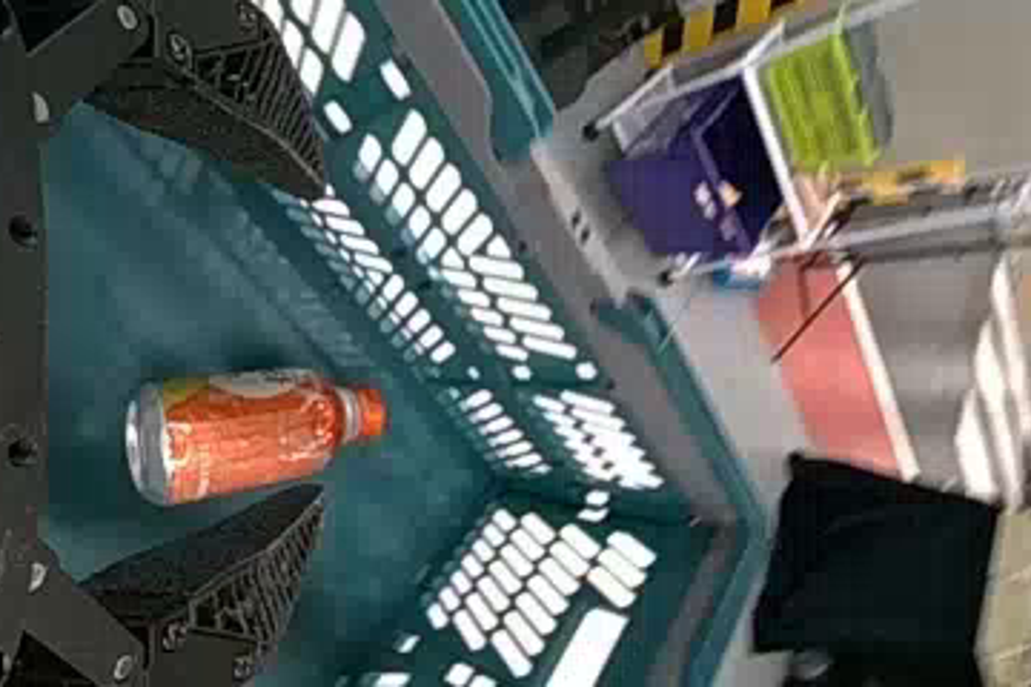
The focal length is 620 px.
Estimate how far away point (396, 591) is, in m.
0.459
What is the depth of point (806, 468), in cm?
247.9
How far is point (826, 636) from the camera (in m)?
2.079
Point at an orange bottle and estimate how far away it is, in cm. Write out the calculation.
Pixel: (227, 433)
Edges: (246, 374), (265, 484)
Size in the image = √((265 - 246)² + (484 - 374)²) = 112 px
Real size ≈ 6.1 cm
Depth = focal length · real size / size in the image = 620 · 6.1 / 112 = 33.8 cm
